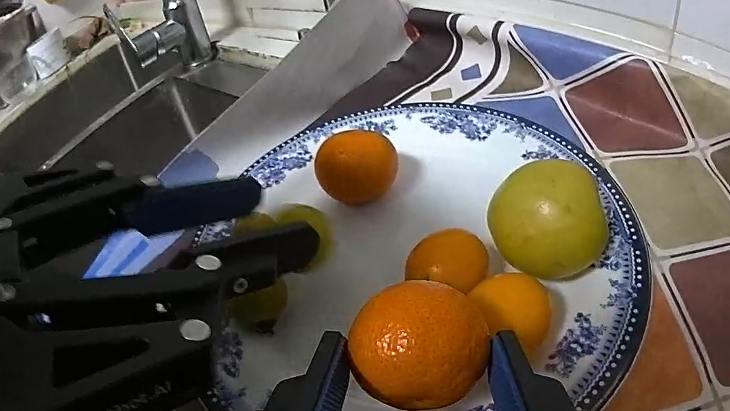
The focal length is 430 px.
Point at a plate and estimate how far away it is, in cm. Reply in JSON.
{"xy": [456, 152], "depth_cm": 24.1}
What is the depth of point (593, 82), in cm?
25.9
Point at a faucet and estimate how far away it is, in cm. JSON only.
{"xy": [183, 32], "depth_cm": 41.6}
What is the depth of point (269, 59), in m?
0.405
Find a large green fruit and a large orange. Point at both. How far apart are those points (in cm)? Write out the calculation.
Large green fruit: at (548, 226), depth ≈ 15.5 cm
Large orange: at (417, 342), depth ≈ 10.5 cm
Difference across the image ≈ 5.7 cm
Depth difference = 15.5 - 10.5 = 5.0 cm
Straight-line distance = √(difference across the image² + depth difference²) = √(5.7² + 5.0²) = 7.6 cm
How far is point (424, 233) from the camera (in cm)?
20.7
